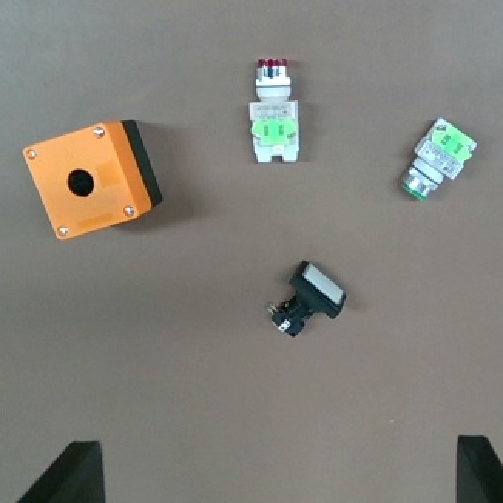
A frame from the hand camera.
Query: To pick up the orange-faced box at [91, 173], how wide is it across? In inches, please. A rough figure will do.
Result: Somewhere near 4 inches.
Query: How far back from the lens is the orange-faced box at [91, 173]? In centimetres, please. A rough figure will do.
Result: 46 centimetres.
